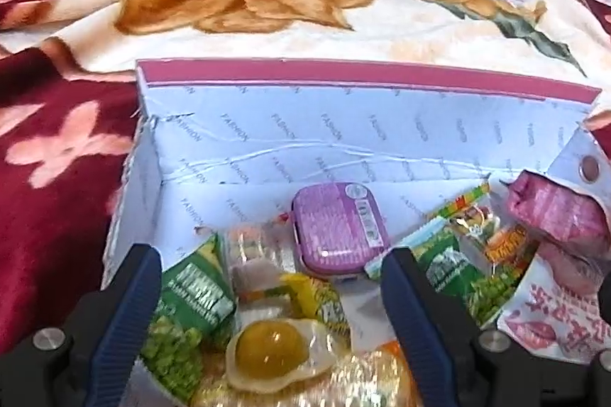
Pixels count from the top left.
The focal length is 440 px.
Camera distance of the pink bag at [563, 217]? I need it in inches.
The pink bag at [563, 217] sits about 7.1 in away.
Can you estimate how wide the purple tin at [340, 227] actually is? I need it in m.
I'd put it at 0.049 m.
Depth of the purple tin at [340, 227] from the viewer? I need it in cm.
22.1 cm, roughly.
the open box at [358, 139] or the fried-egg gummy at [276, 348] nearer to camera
Pretty sure it's the fried-egg gummy.
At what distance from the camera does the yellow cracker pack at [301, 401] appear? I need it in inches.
I'd estimate 5.9 in.
